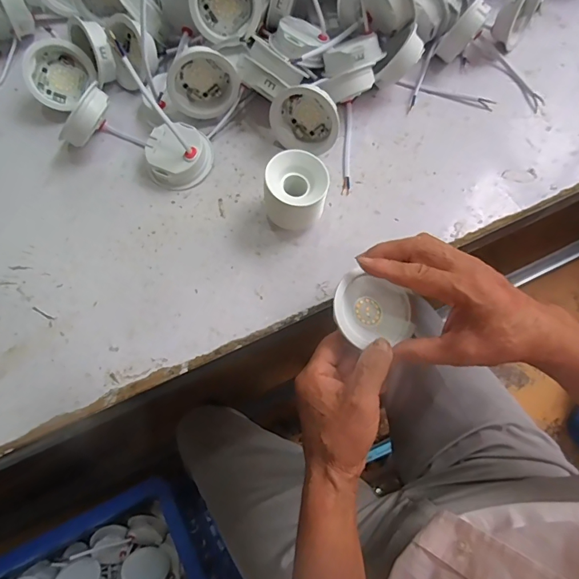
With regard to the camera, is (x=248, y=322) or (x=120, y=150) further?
(x=120, y=150)

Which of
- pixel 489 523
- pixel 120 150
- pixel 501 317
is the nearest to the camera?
pixel 501 317

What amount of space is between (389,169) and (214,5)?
0.252 m

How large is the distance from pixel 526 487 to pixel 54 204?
1.902 feet

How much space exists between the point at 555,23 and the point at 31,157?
632 millimetres

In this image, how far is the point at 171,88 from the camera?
0.426 metres

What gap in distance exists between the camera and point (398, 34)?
449mm

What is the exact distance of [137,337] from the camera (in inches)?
15.04

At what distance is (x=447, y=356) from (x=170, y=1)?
45.9 cm

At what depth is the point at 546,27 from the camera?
19.58 inches

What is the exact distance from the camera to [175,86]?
0.425m

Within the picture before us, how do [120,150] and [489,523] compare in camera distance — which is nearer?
[489,523]

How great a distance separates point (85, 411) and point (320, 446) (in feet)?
0.684

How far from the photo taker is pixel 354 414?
0.287m

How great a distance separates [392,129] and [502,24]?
0.172m

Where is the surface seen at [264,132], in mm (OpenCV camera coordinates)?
(-28, -173, 459)

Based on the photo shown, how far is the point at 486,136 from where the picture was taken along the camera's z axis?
44.7 centimetres

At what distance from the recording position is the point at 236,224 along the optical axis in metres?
0.419

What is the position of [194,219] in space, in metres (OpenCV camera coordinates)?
(-0.097, -0.071, 0.422)

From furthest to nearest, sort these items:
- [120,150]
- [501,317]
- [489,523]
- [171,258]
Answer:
[120,150] > [171,258] > [489,523] > [501,317]

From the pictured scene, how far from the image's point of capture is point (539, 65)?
0.474 metres

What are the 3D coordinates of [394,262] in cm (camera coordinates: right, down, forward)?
(7.8, -2.0, 30.9)
